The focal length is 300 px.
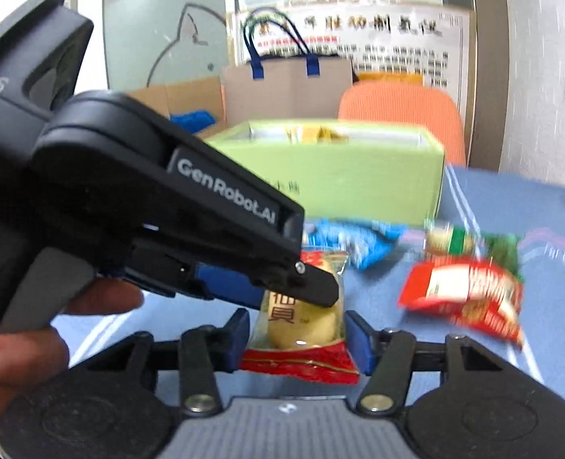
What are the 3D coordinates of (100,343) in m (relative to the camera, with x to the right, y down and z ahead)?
(-0.145, 0.089, 0.194)

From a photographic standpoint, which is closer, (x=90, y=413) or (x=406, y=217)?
(x=90, y=413)

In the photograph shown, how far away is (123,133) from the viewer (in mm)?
64

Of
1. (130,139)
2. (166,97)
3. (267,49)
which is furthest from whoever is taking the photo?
(267,49)

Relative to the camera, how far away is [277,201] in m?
0.094

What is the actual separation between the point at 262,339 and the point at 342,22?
1.167 metres

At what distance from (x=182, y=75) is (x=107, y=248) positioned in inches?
56.63

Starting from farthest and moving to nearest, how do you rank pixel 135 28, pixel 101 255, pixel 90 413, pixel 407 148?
pixel 135 28 → pixel 407 148 → pixel 101 255 → pixel 90 413

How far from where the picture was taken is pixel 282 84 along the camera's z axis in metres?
0.885

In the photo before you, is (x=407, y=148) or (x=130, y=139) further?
(x=407, y=148)

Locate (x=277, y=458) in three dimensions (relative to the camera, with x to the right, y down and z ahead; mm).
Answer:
(-1, 38, 39)

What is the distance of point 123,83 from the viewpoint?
1.355 meters

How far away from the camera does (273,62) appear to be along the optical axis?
0.862 metres

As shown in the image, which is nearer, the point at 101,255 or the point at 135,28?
the point at 101,255

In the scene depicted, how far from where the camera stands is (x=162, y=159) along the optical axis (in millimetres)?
72

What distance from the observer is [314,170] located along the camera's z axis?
0.320m

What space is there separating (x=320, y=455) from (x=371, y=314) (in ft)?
0.602

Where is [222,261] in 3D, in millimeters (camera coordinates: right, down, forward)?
(-22, 12, 107)

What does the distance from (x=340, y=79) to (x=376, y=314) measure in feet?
2.745

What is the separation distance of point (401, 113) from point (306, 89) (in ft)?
1.031

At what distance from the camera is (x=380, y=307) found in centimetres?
21.6

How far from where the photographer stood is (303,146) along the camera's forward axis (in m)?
0.311

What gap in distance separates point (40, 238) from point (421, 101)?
860 mm
